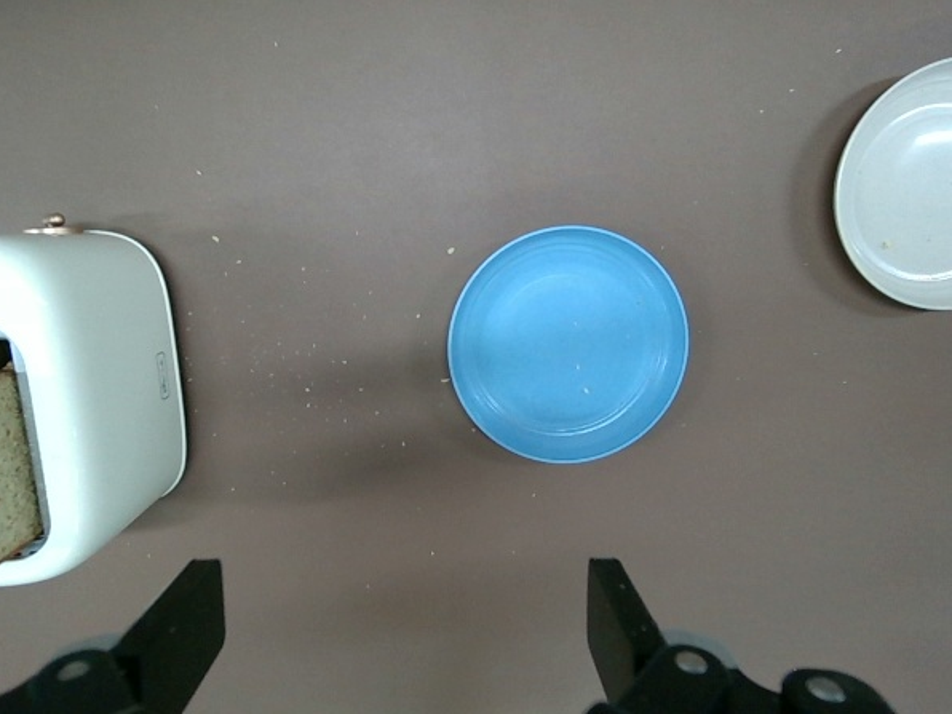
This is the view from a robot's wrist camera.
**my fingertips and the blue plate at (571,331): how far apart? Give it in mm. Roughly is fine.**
The blue plate is 384 mm away.

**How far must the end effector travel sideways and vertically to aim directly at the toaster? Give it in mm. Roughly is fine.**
The offset is 223 mm to the left and 67 mm up.

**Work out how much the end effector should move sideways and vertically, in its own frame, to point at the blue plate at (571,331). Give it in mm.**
Aligning the claw with the blue plate at (571,331) in gripper coordinates takes 115 mm to the right and 35 mm up.

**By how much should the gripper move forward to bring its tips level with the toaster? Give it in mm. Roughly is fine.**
About 227 mm along the axis.

